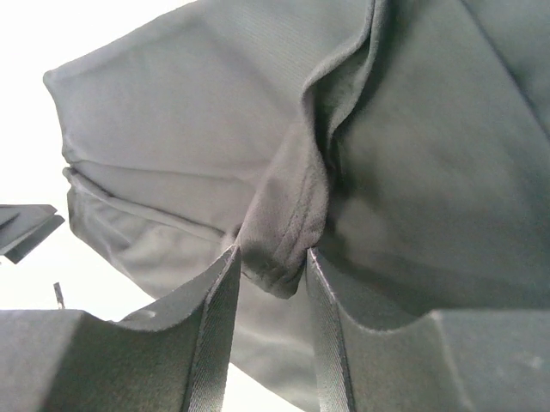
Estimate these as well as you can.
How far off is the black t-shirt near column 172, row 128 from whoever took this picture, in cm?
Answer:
24.0 centimeters.
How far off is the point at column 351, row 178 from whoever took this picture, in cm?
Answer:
14.4 centimeters.
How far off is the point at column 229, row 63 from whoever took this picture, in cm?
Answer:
18.3 centimeters.
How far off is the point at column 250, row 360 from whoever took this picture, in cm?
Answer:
23.5 centimeters.
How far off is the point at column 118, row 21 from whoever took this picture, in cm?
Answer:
26.3 centimeters.
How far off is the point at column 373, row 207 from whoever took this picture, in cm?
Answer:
14.0 centimeters.
